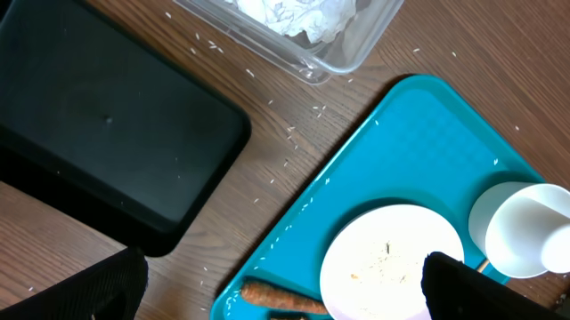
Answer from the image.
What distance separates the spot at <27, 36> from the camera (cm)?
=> 28.2 centimeters.
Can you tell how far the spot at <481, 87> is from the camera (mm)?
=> 344 millimeters.
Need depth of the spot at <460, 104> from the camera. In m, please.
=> 0.330 meters.
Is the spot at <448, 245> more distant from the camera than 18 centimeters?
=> Yes.
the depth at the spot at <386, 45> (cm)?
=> 32.2 centimeters.
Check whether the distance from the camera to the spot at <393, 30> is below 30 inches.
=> Yes.
